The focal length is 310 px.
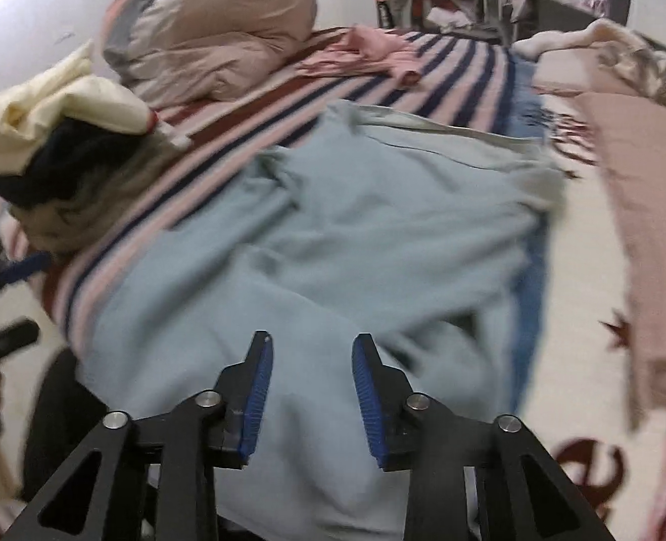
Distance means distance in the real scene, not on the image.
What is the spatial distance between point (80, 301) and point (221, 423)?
0.997 ft

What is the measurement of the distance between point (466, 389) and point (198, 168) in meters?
0.397

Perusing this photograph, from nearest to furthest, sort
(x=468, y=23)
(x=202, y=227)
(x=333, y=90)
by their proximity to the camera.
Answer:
1. (x=202, y=227)
2. (x=333, y=90)
3. (x=468, y=23)

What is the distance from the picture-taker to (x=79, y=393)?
9.57 inches

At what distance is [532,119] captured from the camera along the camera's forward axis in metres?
0.424

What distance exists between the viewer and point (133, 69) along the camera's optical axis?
54.4 cm

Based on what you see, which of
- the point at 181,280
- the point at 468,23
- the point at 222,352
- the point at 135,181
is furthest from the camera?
the point at 468,23

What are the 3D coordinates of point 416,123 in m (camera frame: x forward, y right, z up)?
(0.397, 0.122, 0.207)

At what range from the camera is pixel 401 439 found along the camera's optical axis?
0.069m

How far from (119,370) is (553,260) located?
383mm

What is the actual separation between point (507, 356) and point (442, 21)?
77.60 inches

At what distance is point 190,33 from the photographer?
50.8 centimetres

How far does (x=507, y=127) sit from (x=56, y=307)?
0.696 m

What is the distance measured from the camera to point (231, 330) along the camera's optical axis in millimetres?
209

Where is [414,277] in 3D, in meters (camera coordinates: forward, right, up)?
(0.193, 0.052, -0.004)

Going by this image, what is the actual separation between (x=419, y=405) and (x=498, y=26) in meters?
2.385

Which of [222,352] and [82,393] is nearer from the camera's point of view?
[222,352]

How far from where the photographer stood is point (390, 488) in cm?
14.3

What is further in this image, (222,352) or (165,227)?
(165,227)

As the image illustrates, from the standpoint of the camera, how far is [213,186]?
1.137 ft

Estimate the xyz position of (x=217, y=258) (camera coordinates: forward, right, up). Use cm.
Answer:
(24.3, -9.5, 0.9)

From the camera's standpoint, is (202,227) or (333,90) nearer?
(202,227)

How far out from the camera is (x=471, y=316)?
179 mm
